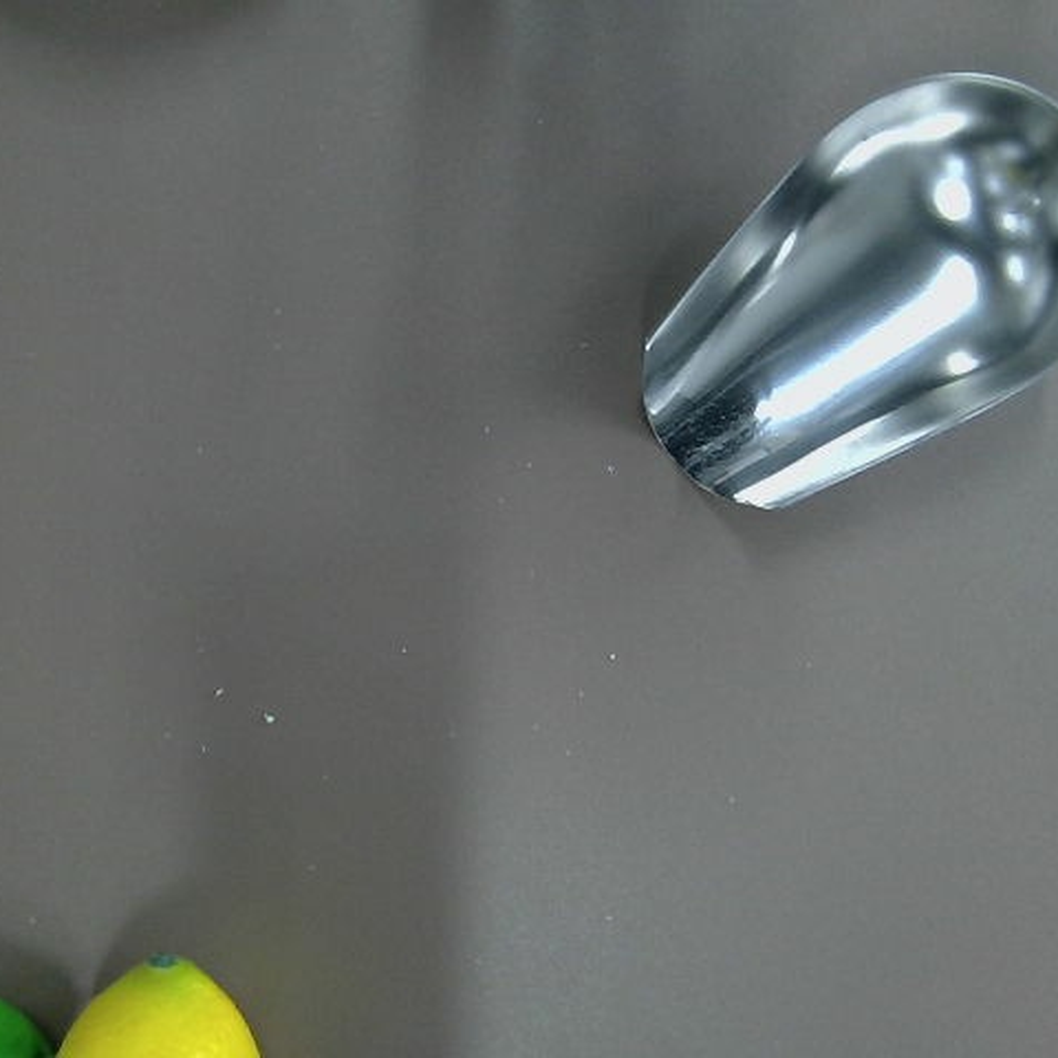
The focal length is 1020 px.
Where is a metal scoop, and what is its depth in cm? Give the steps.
Location: (926, 263)
Edges: (878, 100), (1021, 386)
Span in pixels = sqrt((1021 - 878)^2 + (386 - 100)^2) = 320 px
Physical span ≈ 9.7 cm
Distance = focal length * physical span / span in pixels = 1020 * 9.7 / 320 = 30.9 cm
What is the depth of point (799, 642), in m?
0.341
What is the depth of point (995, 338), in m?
0.312
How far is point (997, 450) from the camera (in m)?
0.338
